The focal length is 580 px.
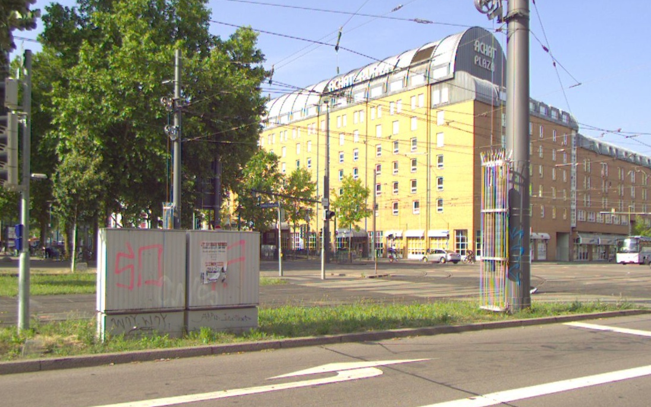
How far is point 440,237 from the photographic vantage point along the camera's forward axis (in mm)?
77758

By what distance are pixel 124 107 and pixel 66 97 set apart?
3350 millimetres

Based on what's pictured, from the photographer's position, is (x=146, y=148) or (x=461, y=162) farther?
(x=461, y=162)

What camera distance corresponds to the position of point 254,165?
207 feet

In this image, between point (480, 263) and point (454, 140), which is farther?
point (454, 140)

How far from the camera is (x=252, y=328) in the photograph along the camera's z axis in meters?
8.13

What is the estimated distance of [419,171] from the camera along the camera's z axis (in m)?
80.7

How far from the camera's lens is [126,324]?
7.50 metres

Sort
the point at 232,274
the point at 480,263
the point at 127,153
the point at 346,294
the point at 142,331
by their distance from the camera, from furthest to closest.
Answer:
the point at 127,153 > the point at 346,294 > the point at 480,263 > the point at 232,274 > the point at 142,331

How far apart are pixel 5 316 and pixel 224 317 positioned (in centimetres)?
515

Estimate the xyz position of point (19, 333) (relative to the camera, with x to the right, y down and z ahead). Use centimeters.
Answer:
(-409, 166, 738)

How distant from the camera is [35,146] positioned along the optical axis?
3981 centimetres

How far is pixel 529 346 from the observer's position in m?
8.05

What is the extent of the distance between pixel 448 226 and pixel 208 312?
231 ft

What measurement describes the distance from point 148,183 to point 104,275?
36.4 meters

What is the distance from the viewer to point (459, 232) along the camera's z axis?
76591mm

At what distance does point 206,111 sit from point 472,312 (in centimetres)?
2969

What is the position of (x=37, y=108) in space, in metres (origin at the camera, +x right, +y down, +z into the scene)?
(-18.24, -5.78, 35.66)

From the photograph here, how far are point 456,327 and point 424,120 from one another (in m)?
72.4

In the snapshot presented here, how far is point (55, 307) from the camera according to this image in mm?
12269

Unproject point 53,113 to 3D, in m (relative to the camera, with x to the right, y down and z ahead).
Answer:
(-15.81, -5.03, 32.81)

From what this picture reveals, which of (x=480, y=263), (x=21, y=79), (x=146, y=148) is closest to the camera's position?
(x=21, y=79)
